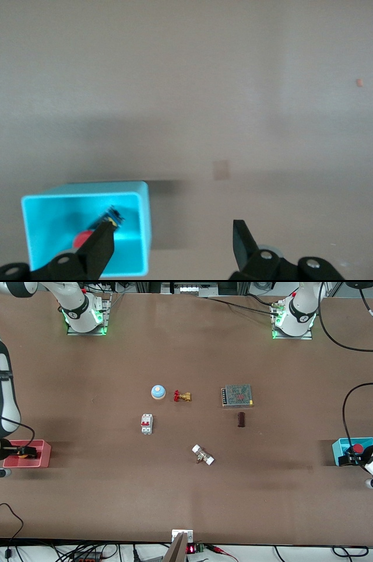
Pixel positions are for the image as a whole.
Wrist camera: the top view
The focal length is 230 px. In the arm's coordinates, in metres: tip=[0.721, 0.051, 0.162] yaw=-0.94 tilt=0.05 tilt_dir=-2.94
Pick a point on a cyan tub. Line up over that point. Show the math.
Cyan tub: at (57, 213)
Going straight down, the gripper lands at: (183, 169)
Gap right in the picture: about -0.183 m
Gap up in the picture: about -0.059 m
Picture right, in the arm's axes = (cos(yaw), sin(yaw)) = (cos(-0.94), sin(-0.94)) = (0.590, -0.808)
Picture up, in the arm's axes = (-sin(yaw), cos(yaw)) = (0.808, 0.590)
Move = gap right * picture right + gap up * picture up = -0.183 * (0.590, -0.808) + (-0.059) * (0.808, 0.590) = (-0.156, 0.113) m
Target = tip + move = (0.721, 0.051) + (-0.156, 0.113) = (0.565, 0.164) m
Length of the move = sqrt((-0.156)^2 + 0.113^2) = 0.193 m
Lined up to begin with (within 0.02 m)? 0.193 >= 0.02, so no
